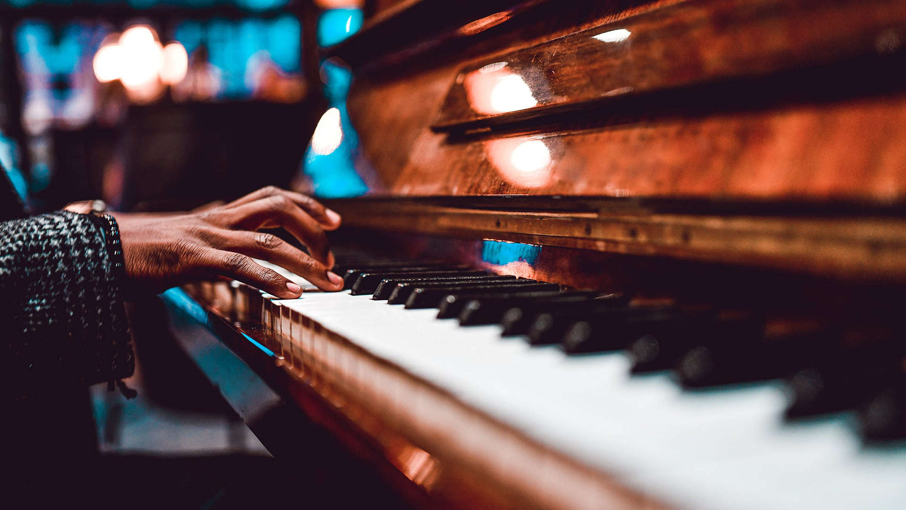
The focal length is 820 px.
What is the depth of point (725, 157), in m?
0.419
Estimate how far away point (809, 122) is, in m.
0.388
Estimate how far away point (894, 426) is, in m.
0.275
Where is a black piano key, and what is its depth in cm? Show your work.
Position in the image: (503, 303)
Endpoints: (438, 312), (599, 292)
Size in pixels = √((599 − 438)² + (312 − 292)²) = 162 px
Real size ≈ 8.5 cm
Distance = focal length × real size ÷ size in pixels = 820 × 8.5 ÷ 162 = 43.0 cm
